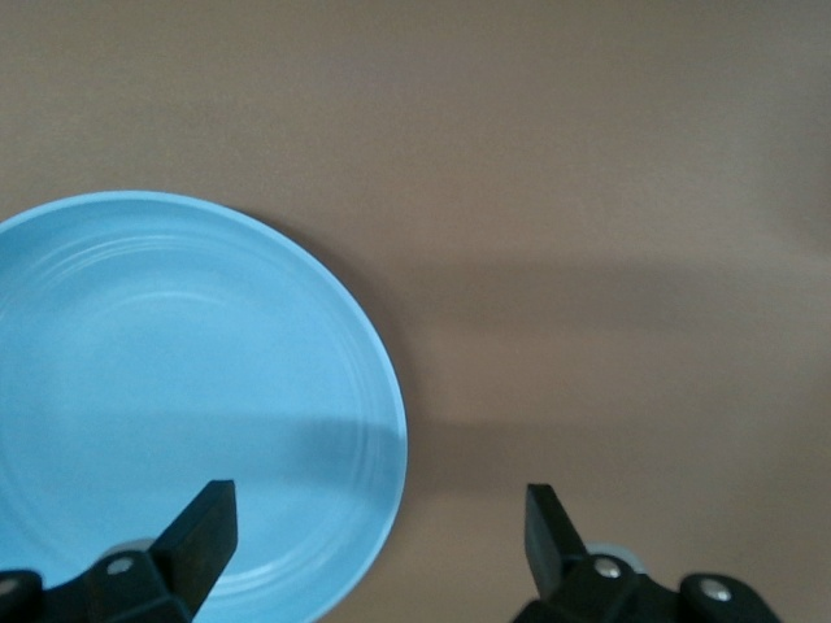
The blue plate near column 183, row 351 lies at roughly 0.210 m from the camera.
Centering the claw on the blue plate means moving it 0.087 m to the left and 0.038 m up.
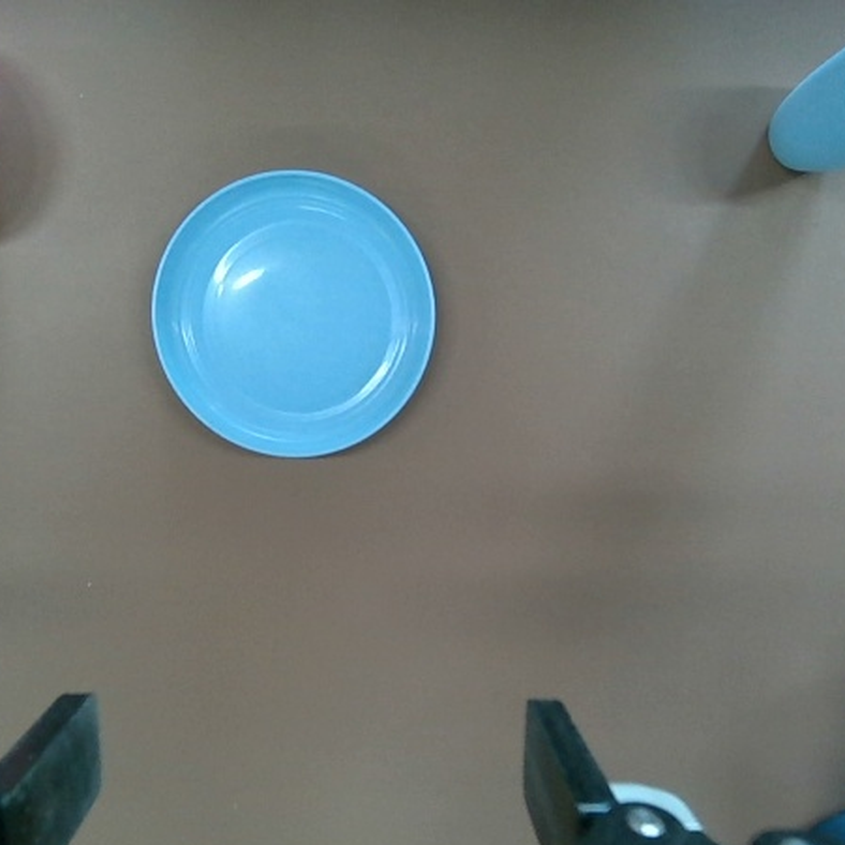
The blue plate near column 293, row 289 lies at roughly 0.524 m from the camera.
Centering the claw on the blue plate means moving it 0.038 m to the left and 0.135 m up.
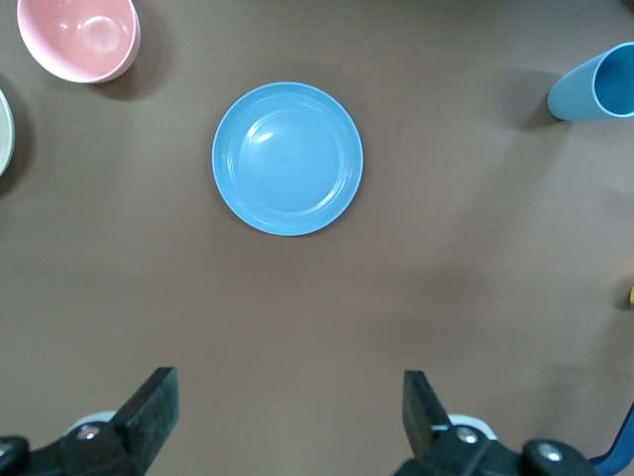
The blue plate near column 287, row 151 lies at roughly 0.521 m from the camera.
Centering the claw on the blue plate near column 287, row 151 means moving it 0.029 m to the left and 0.137 m up.
